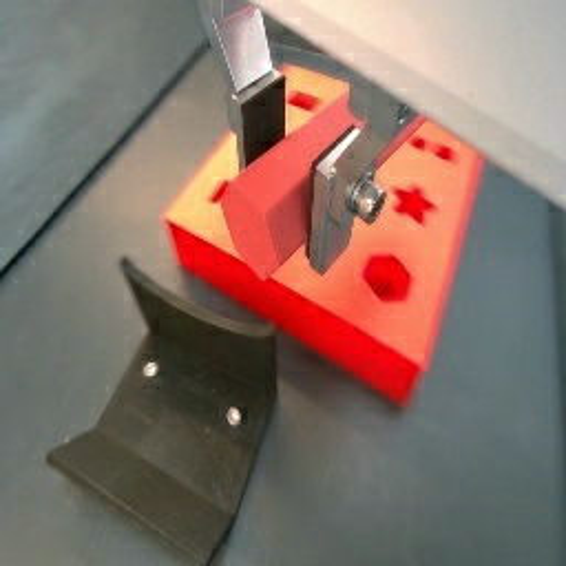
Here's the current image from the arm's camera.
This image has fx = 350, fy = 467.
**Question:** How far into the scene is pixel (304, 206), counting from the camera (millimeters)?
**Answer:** From the viewpoint of this photo, pixel (304, 206) is 134 millimeters away.

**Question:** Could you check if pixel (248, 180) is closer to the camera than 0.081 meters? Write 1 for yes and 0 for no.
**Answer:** 0

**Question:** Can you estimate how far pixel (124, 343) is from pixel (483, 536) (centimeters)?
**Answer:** Measured point to point, pixel (483, 536) and pixel (124, 343) are 29.2 centimeters apart.

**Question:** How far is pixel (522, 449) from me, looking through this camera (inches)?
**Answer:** Measured from the camera, pixel (522, 449) is 9.9 inches away.

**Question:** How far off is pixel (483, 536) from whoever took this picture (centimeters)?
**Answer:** In camera coordinates, pixel (483, 536) has a depth of 22.6 centimeters.

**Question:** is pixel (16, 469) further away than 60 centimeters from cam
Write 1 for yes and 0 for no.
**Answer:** 0

